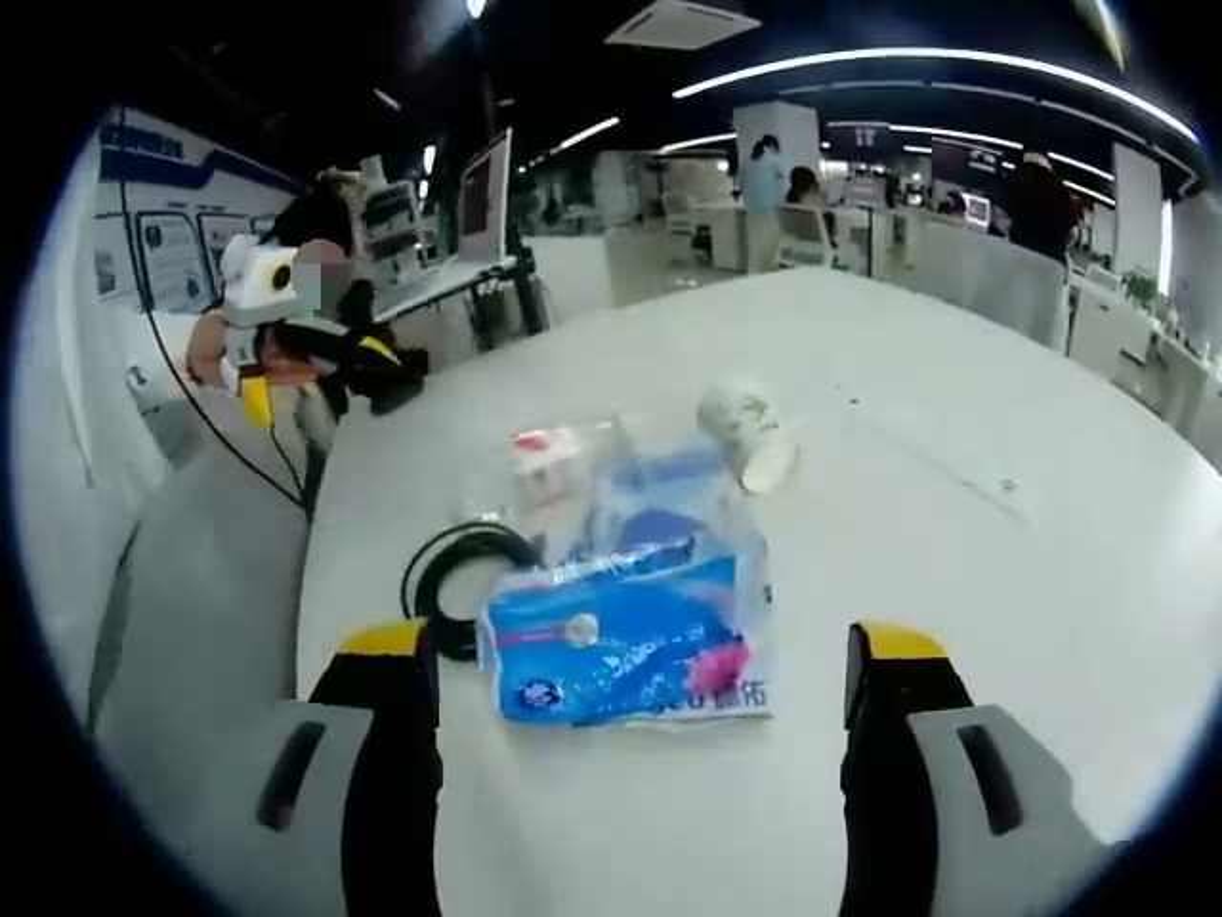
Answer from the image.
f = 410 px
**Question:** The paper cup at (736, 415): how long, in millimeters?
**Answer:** approximately 93mm

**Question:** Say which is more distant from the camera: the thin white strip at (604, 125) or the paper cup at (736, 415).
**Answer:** the thin white strip

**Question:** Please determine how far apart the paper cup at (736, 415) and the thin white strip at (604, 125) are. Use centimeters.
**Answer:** approximately 532.9cm

